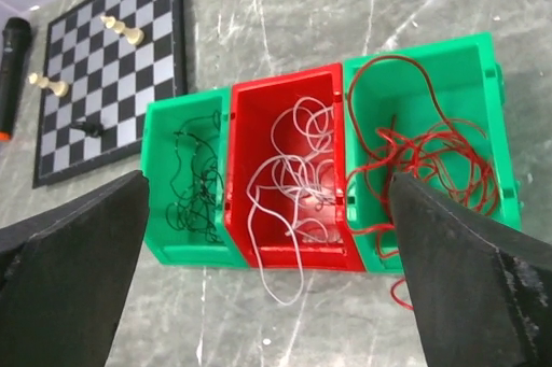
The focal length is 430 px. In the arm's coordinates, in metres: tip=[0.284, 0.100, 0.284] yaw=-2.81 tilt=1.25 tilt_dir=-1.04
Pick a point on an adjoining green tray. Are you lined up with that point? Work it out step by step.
Adjoining green tray: pixel (195, 113)
Going straight down, the gripper lands at: (441, 233)
Offset right in the picture: about -0.242 m
Offset up in the picture: about 0.139 m
Picture right, in the arm's axes = (cos(yaw), sin(yaw)) = (cos(-2.81), sin(-2.81)) = (-0.946, -0.326)
Picture up, in the arm's axes = (-sin(yaw), cos(yaw)) = (0.326, -0.946)
Move = offset right * picture right + offset up * picture up = -0.242 * (-0.946, -0.326) + 0.139 * (0.326, -0.946) = (0.274, -0.053) m
Target = tip + move = (0.284, 0.100) + (0.274, -0.053) = (0.558, 0.047) m
Length of the move = sqrt(0.274^2 + (-0.053)^2) = 0.279 m
Lined up (within 0.02 m)? 0.279 >= 0.02, so no
